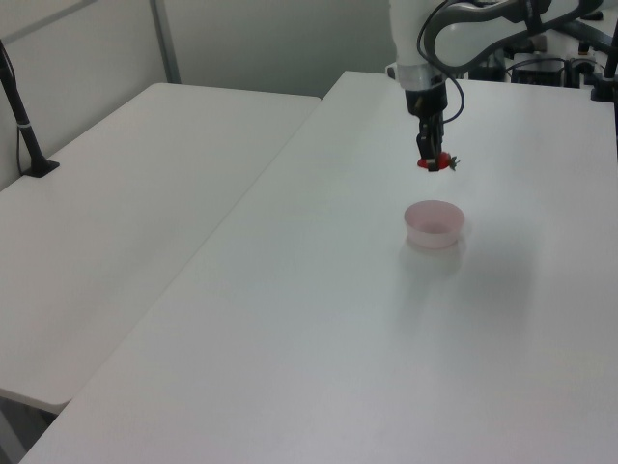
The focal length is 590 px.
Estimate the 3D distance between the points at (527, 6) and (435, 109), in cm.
26.4
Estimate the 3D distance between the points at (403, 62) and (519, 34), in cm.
22.2
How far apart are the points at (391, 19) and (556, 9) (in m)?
0.276
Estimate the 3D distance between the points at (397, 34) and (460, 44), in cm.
15.4
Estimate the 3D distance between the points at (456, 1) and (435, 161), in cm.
31.0
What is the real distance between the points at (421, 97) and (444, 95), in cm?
4.3
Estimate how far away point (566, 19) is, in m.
0.851
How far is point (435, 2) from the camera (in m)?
0.976
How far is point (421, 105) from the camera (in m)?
1.077
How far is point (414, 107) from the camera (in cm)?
108.8
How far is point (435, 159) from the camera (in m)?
1.141
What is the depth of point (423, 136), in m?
1.088
